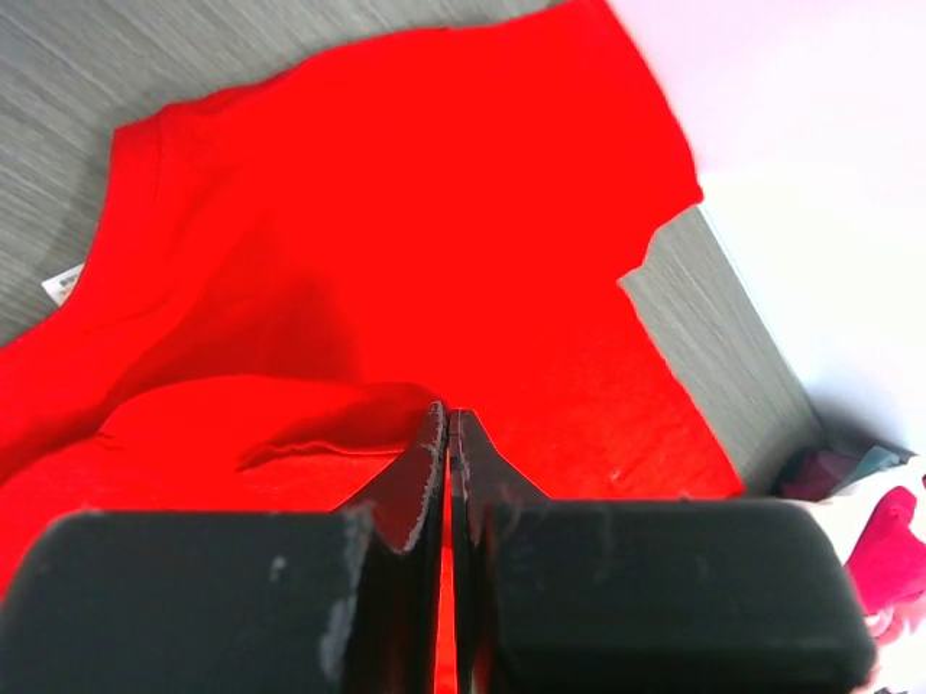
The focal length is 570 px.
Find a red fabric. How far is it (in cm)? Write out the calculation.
Pixel: (423, 208)
Opposite edges: (36, 329), (644, 249)
Size in pixels = √((644 − 36)² + (329 − 249)²) = 613 px
Real size ≈ 36.8 cm
Depth = focal length × real size / size in pixels = 570 × 36.8 / 613 = 34.2 cm
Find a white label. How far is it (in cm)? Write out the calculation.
Pixel: (60, 285)
Opposite edges: (50, 295), (81, 263)
Size in pixels = √((81 − 50)² + (295 − 263)²) = 45 px
Real size ≈ 1.8 cm
Depth = focal length × real size / size in pixels = 570 × 1.8 / 45 = 22.8 cm
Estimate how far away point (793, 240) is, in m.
0.434
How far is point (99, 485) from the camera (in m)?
0.263
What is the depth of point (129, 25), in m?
0.225
